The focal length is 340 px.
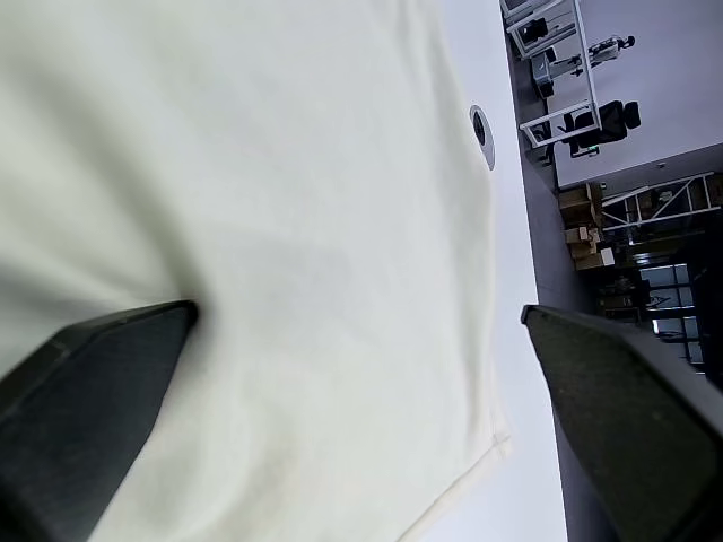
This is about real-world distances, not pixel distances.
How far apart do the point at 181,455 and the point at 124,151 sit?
0.250ft

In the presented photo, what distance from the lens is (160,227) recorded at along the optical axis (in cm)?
8.7

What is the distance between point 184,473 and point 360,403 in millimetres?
70

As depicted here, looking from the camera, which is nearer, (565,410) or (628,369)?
(628,369)

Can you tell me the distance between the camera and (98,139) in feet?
0.259

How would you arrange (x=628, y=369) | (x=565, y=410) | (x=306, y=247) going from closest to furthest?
(x=628, y=369) < (x=565, y=410) < (x=306, y=247)

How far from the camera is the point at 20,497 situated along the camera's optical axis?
49 millimetres

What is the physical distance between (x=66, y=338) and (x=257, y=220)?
0.061 metres

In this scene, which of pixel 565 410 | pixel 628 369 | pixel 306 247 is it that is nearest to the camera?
pixel 628 369

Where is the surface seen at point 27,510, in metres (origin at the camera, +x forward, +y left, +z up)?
(0.050, 0.050, -0.033)

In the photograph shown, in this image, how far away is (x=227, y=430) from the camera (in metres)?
0.096

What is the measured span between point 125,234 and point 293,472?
0.085 meters

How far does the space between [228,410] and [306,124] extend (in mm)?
105

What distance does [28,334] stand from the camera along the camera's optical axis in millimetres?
71

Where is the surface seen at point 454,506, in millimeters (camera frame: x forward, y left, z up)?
(189, -52, -120)

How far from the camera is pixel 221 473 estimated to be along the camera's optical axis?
0.094 metres

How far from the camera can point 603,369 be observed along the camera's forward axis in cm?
6.5

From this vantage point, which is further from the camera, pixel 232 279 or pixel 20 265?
pixel 232 279

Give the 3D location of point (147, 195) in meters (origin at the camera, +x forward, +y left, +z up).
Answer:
(0.085, 0.052, 0.023)

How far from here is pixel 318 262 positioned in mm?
129

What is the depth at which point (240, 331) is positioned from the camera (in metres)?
0.101

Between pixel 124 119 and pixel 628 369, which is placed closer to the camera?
pixel 628 369

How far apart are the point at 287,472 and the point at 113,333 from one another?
0.074m
